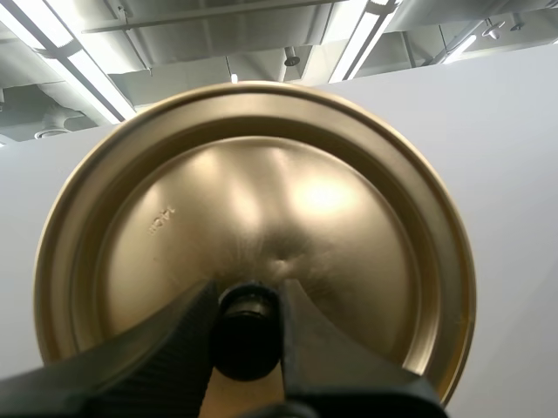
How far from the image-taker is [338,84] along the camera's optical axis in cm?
47.6

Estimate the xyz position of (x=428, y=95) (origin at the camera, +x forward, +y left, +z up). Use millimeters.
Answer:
(493, -209, 166)

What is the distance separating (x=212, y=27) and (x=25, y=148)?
1885 mm

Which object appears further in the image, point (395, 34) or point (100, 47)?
point (395, 34)

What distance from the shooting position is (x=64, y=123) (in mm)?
3182

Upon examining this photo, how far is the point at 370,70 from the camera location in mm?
3897

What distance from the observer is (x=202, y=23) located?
6.514ft

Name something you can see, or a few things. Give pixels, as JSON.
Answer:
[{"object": "gold lid", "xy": [255, 234]}]

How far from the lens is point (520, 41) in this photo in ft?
10.057

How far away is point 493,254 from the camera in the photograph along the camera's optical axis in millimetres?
489

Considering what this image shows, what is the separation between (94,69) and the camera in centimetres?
216.4

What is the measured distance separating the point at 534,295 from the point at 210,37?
220.0cm

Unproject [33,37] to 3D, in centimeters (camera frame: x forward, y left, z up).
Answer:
(172.0, 128.7, 87.4)

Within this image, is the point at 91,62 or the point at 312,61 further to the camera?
the point at 312,61

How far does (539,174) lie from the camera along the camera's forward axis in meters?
0.505

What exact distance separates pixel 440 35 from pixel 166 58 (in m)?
2.835

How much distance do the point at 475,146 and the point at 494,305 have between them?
0.233 m
